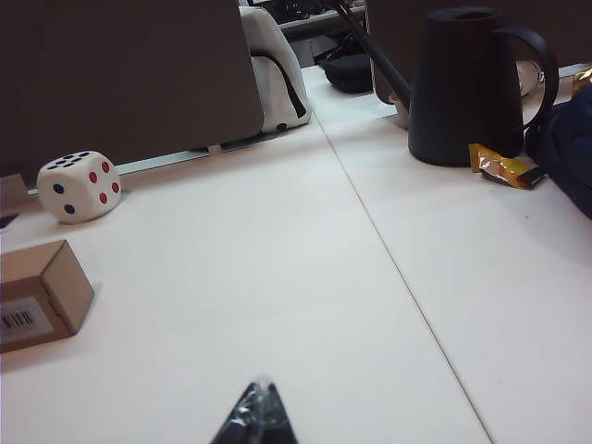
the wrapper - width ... 1.2 inches.
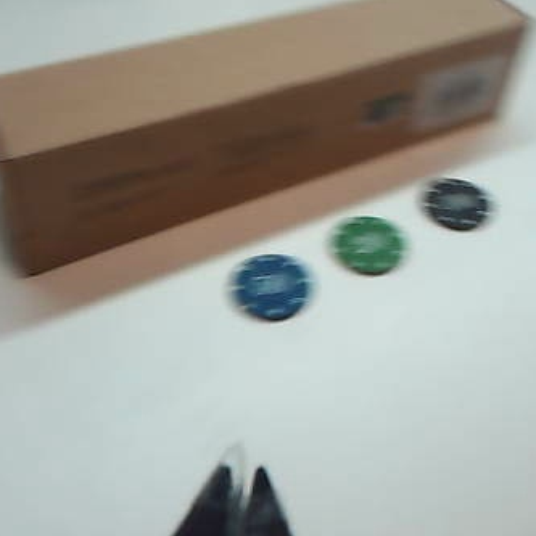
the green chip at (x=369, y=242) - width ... 1.5 inches.
